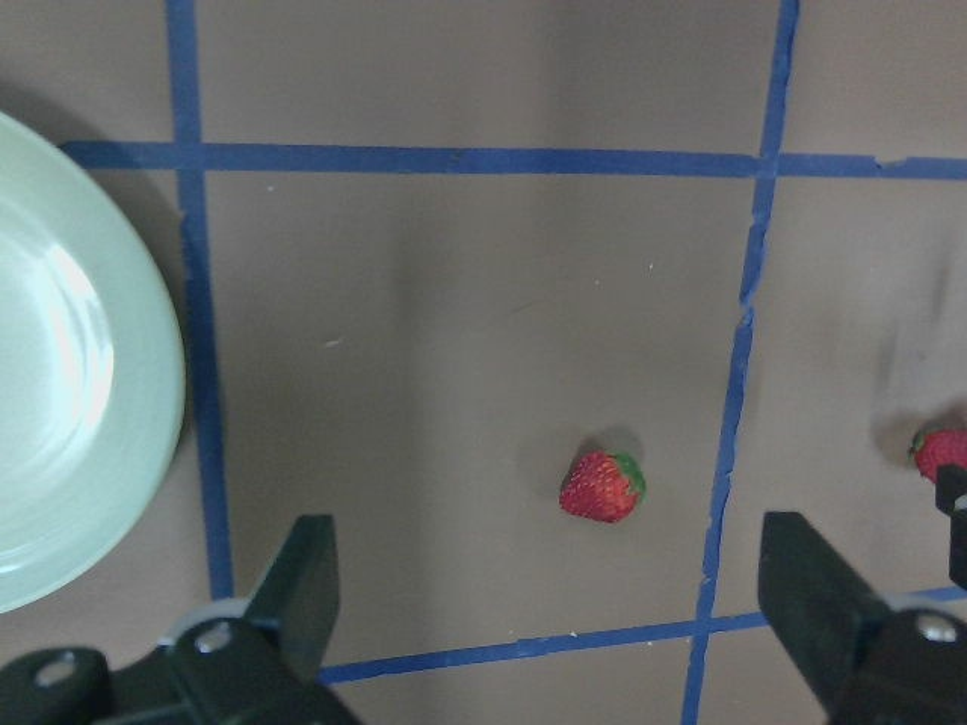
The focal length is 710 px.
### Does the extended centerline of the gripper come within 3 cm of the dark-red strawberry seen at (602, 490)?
no

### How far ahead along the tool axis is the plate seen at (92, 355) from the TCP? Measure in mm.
about 109 mm

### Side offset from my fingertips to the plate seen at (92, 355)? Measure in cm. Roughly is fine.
17 cm left

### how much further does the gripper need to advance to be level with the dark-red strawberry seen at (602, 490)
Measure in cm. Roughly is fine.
about 14 cm

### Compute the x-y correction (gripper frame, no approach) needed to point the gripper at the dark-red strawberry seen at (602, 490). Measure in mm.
32 mm right / 48 mm down

